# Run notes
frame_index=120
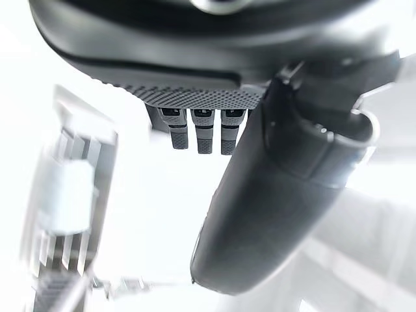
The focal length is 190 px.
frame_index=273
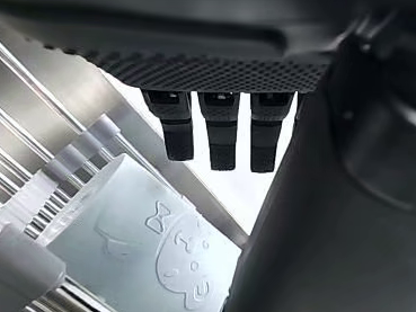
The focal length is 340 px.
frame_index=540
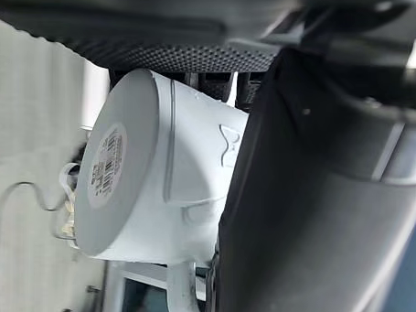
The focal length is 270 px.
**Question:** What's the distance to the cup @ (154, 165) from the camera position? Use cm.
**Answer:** 7.8 centimeters

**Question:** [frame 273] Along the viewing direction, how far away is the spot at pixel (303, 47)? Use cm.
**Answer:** 5.3 centimeters

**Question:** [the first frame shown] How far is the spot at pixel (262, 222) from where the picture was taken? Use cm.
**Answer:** 6.1 centimeters

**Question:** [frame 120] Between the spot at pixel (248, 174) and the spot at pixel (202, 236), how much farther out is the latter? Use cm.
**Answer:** 2.6 centimeters

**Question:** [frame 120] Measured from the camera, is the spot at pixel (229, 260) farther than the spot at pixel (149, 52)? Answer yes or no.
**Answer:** Yes

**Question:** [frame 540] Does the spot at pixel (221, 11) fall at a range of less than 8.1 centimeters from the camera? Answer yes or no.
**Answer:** Yes

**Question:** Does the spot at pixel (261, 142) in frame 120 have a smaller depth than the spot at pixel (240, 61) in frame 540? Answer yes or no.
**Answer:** Yes

